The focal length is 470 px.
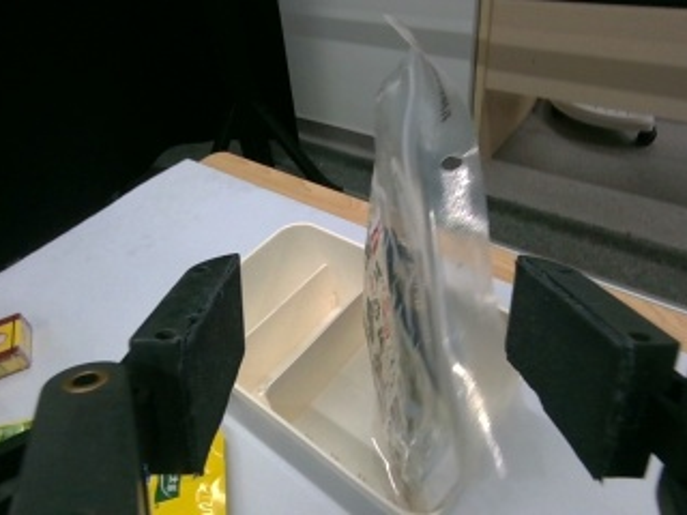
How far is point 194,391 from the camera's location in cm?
7.1

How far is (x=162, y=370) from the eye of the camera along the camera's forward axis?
67 mm

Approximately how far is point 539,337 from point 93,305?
20.29 inches

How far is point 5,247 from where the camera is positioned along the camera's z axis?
1.383 m

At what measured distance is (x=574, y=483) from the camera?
0.320m

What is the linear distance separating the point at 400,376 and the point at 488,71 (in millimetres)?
1375

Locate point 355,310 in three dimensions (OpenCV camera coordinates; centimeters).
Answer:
(1.0, 4.4, 38.8)

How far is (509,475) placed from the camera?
32.9 cm

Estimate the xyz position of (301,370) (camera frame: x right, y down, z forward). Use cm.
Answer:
(-3.2, 8.6, 35.4)

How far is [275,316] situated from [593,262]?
1.164 m

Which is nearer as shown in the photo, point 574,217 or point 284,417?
point 284,417

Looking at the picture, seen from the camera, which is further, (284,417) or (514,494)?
(284,417)

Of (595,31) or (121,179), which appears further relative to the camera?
(121,179)

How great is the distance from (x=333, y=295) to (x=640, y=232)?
124.5 centimetres

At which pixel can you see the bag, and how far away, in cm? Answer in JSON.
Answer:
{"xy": [419, 322], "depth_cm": 19.3}

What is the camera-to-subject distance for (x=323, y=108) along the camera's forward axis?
5.879ft

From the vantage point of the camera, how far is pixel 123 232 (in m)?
0.592

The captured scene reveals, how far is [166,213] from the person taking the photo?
613mm
